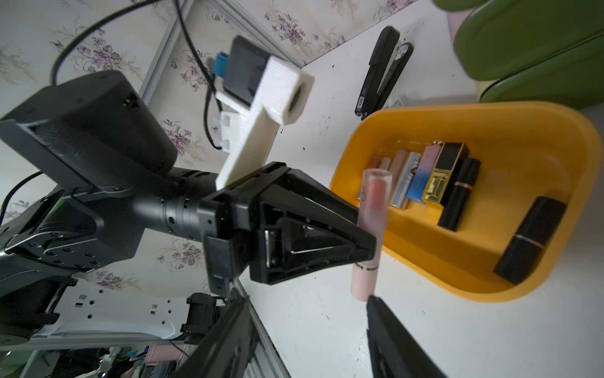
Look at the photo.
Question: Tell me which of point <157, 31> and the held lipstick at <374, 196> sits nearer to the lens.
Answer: Looks like the held lipstick at <374, 196>.

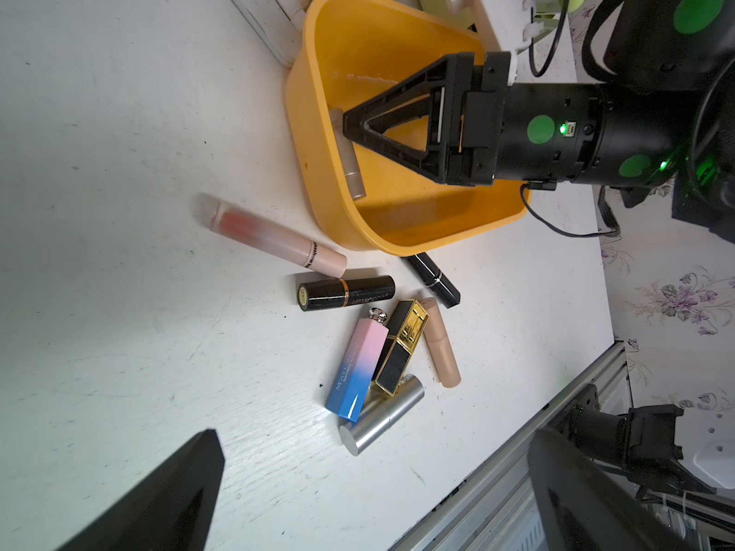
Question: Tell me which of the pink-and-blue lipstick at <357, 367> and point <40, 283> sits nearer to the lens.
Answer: Looks like point <40, 283>.

